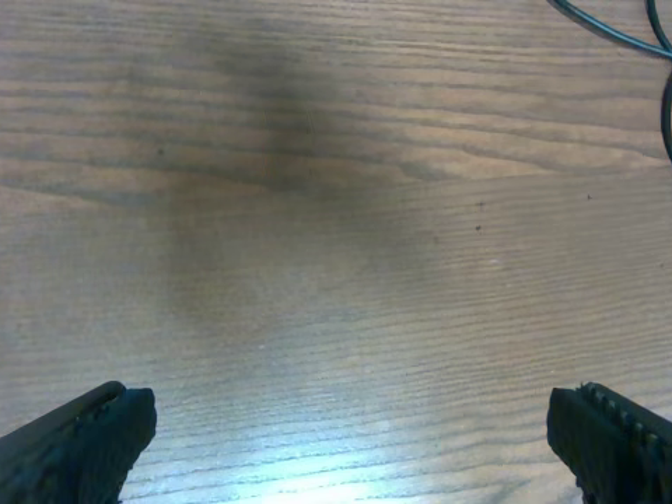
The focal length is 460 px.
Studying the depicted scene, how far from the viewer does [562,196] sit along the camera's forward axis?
0.288m

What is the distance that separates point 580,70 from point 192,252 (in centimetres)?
28.4

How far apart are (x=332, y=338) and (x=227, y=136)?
12.5cm

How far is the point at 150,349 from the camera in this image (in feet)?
0.756

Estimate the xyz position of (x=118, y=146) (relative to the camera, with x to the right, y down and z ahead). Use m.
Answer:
(-0.114, -0.056, 0.244)

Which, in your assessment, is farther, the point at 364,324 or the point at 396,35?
the point at 396,35

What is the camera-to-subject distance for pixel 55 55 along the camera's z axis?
0.246 metres

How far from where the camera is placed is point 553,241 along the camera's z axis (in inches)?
11.09

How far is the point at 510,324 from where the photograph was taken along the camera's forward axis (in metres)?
0.267

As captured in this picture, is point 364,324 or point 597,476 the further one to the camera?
point 364,324

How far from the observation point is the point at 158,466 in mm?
222

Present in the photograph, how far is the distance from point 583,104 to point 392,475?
0.269 metres

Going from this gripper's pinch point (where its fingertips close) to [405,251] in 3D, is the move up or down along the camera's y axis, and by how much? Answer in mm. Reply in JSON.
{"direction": "up", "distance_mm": 34}

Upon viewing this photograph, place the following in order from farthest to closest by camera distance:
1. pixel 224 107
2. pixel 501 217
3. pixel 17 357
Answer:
pixel 501 217 → pixel 224 107 → pixel 17 357

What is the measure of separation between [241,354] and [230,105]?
13.8 centimetres

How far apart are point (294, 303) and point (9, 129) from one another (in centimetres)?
16.9

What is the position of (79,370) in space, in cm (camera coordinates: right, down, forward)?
(-12.4, 5.7, 22.3)

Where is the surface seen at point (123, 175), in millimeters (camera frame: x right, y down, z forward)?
(-111, -40, 242)

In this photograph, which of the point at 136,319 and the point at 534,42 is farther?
the point at 534,42

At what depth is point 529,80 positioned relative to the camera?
29.9 centimetres

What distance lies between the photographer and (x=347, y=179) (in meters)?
0.264

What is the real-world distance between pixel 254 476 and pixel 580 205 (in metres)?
0.254

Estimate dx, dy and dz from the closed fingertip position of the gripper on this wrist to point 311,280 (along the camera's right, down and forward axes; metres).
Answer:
(-0.016, -0.018, 0.155)

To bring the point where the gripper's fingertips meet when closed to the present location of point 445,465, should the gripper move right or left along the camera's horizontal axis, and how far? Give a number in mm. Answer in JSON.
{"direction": "right", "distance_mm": 57}

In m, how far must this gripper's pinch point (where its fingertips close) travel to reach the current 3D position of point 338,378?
0.153

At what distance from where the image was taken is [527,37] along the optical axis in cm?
30.5

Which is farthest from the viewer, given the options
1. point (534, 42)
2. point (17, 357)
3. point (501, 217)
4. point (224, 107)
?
point (534, 42)
